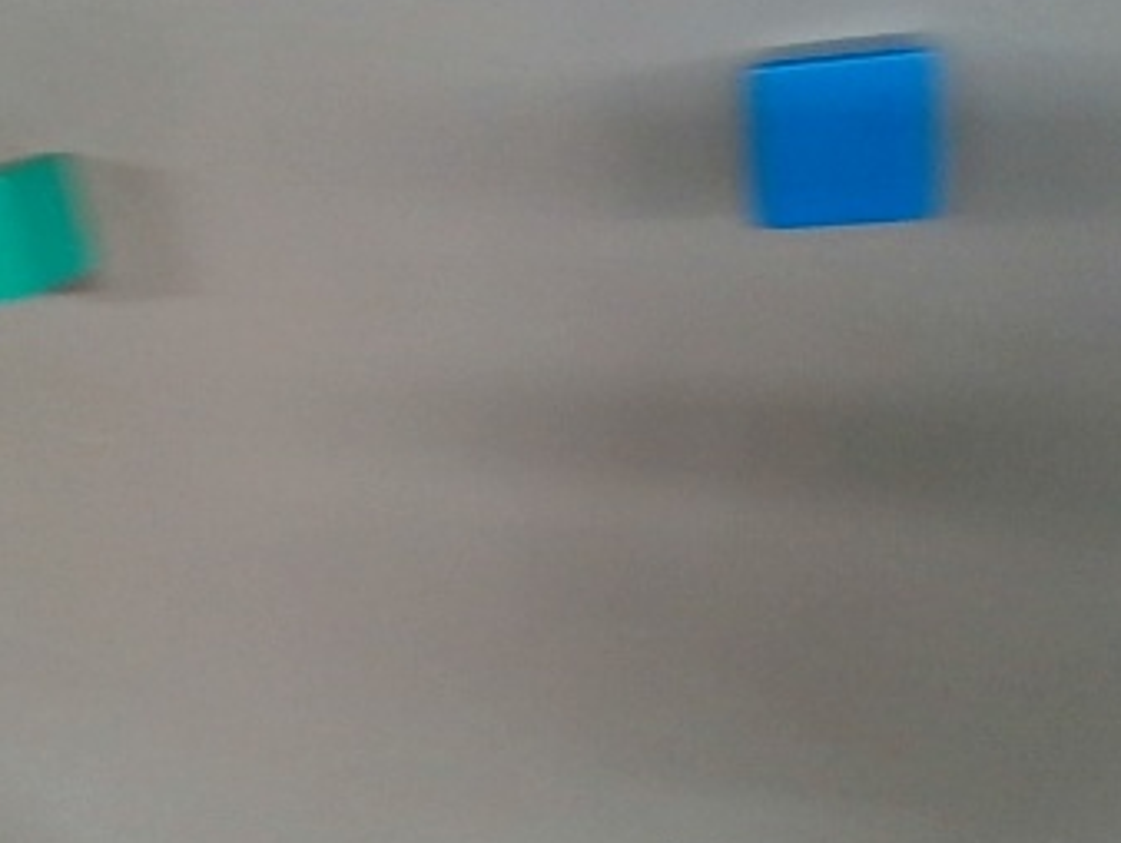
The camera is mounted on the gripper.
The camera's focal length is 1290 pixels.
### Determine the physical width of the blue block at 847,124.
The real-world width of the blue block at 847,124 is close to 54 millimetres.

